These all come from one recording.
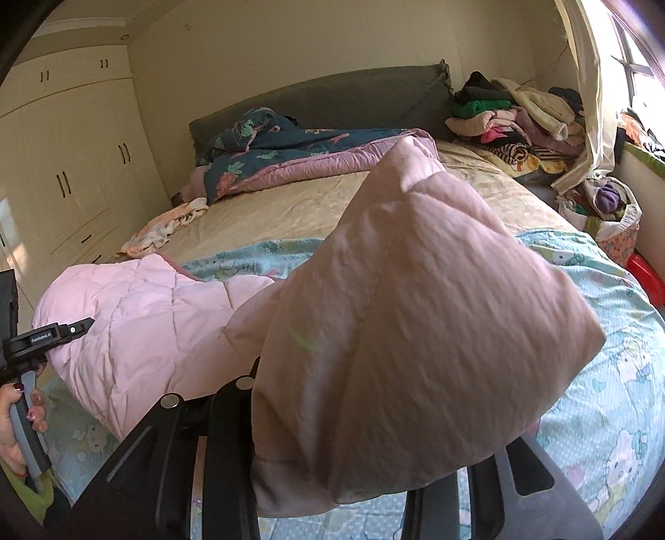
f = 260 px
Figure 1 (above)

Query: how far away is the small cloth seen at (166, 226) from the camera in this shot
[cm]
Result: 100.4
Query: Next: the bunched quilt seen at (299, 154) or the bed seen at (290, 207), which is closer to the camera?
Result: bed
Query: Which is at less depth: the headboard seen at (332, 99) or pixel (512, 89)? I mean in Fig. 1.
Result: pixel (512, 89)
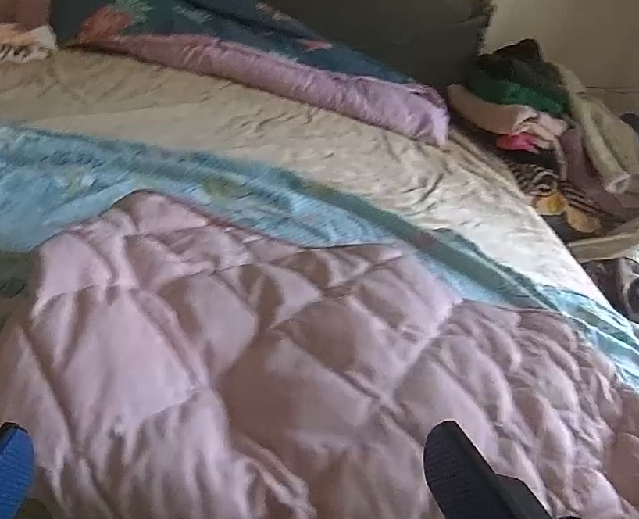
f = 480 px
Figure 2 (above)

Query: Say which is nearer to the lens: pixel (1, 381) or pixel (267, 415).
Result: pixel (1, 381)
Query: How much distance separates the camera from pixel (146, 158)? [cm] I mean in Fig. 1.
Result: 200.7
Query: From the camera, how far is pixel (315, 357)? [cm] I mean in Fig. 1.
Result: 5.8
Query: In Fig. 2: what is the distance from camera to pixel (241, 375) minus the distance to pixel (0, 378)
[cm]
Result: 7.9
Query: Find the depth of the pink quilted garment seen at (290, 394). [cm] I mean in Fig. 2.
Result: 23.1
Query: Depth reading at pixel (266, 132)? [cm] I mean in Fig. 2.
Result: 94.7
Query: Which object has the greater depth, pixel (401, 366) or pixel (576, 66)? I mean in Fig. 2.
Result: pixel (576, 66)
